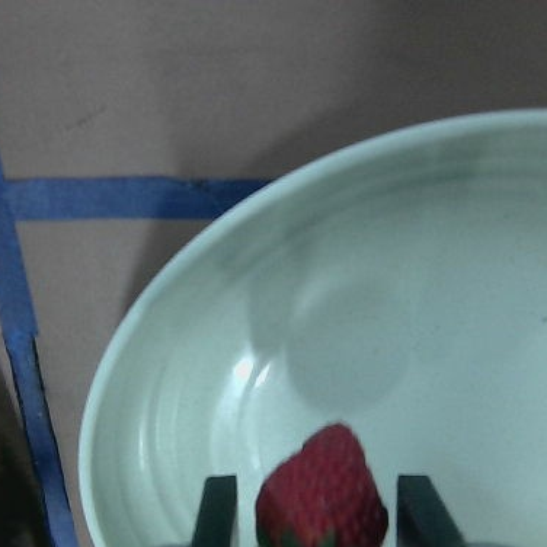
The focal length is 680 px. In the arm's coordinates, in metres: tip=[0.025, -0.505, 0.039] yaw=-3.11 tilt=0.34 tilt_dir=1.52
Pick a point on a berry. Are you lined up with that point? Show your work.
Berry: at (323, 505)
Spot straight below the gripper: (319, 512)
Offset right in the picture ≈ 0.000 m
Offset up in the picture ≈ 0.014 m
Picture right, in the arm's axes = (cos(yaw), sin(yaw)) = (cos(-3.11), sin(-3.11)) = (-1.000, -0.032)
Picture up, in the arm's axes = (-sin(yaw), cos(yaw)) = (0.032, -1.000)
Move = offset right * picture right + offset up * picture up = 0.000 * (-1.000, -0.032) + 0.014 * (0.032, -1.000) = (0.000, -0.014) m
New position = tip + move = (0.025, -0.505) + (0.000, -0.014) = (0.025, -0.519) m
Length of the move = sqrt(0.000^2 + (-0.014)^2) = 0.014 m
Lined up (within 0.02 m)? 0.014 < 0.02, so yes
